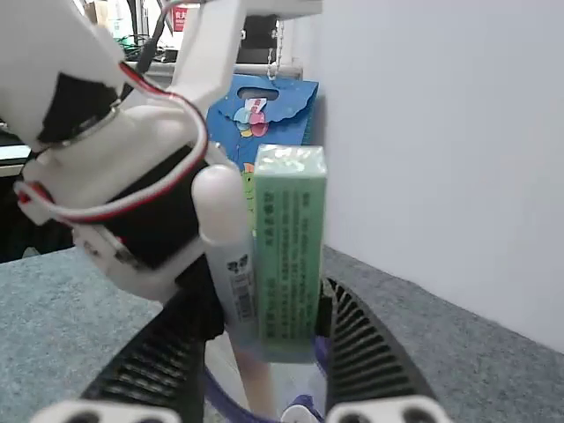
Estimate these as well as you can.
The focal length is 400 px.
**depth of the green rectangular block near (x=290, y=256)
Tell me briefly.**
Estimated at 112 mm.

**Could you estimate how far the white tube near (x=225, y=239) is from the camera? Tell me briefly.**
I'd estimate 108 mm.

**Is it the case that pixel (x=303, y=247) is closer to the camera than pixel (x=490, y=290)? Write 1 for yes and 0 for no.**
1

